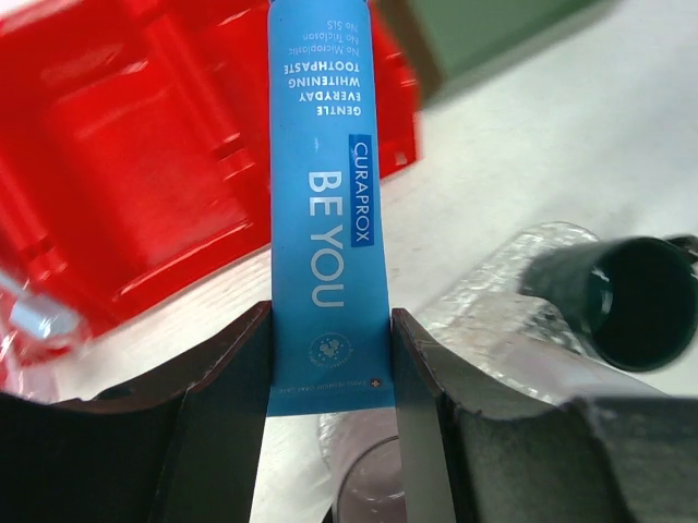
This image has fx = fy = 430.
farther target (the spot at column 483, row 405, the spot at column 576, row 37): the spot at column 576, row 37
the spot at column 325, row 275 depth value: 128 mm
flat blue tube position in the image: column 322, row 163
